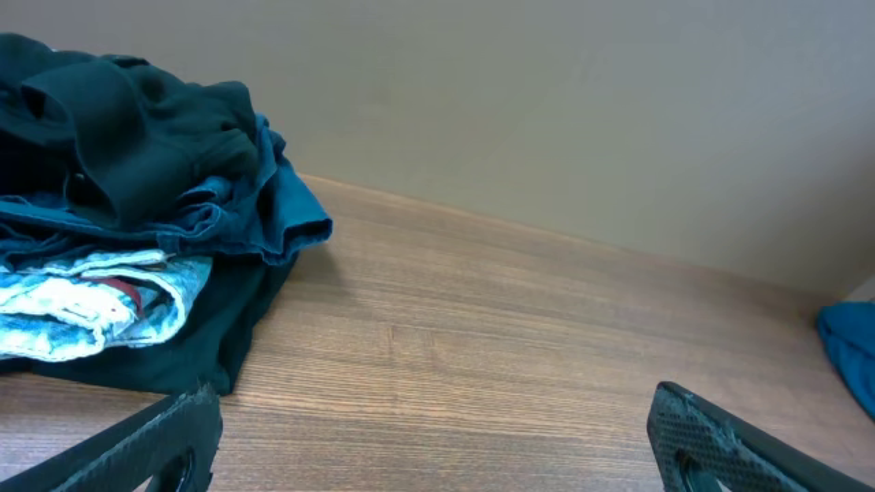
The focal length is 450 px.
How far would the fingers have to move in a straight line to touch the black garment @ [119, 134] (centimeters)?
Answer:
The gap is 26 cm.
